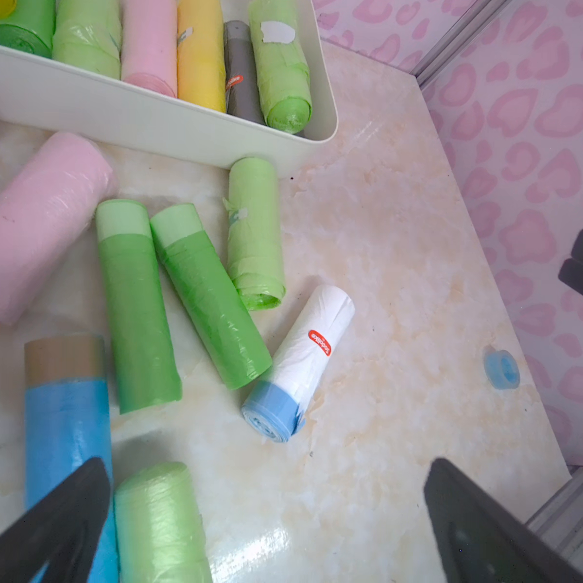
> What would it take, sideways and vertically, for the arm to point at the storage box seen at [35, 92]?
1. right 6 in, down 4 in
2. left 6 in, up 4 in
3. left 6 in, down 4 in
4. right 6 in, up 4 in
2
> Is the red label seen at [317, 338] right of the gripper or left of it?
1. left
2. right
2
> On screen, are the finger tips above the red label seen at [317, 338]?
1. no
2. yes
1
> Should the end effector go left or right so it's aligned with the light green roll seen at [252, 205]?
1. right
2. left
2
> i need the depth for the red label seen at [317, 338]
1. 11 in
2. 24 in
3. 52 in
1
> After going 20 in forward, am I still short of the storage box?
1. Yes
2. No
2
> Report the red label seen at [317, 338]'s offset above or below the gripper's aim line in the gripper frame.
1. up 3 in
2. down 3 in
2
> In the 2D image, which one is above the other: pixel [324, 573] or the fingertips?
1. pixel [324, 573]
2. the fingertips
2
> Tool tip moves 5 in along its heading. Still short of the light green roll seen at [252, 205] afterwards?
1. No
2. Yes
2
